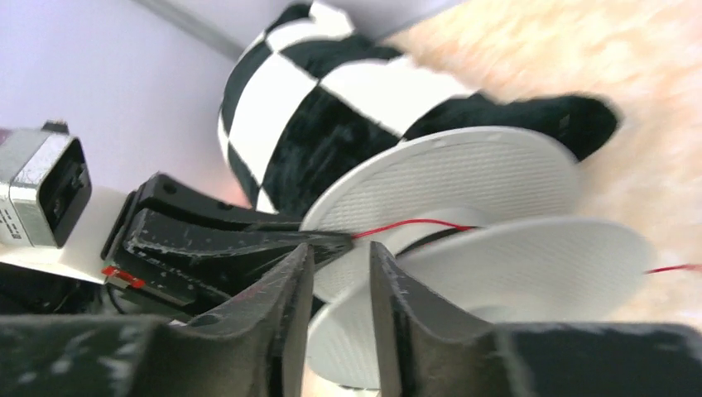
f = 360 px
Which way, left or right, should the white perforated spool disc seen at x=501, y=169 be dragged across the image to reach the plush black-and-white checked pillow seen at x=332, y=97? left
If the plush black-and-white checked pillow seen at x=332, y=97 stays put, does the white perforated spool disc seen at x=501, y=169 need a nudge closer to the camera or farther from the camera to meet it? farther
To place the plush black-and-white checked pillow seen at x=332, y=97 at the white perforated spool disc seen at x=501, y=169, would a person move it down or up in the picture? down
